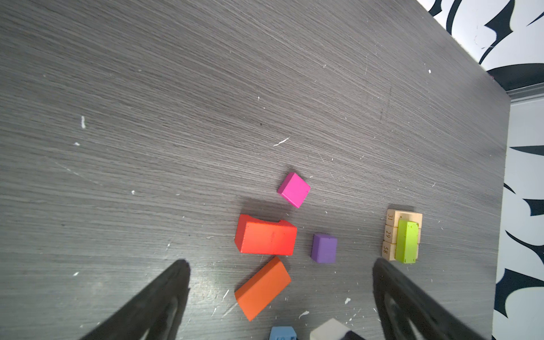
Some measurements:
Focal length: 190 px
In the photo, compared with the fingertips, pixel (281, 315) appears lower.
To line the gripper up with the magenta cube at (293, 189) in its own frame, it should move 20 mm right and 43 mm down.
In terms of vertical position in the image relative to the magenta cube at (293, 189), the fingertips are further down.
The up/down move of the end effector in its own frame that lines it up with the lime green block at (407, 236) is 144 mm down.
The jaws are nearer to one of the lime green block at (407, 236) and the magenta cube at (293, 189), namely the magenta cube.
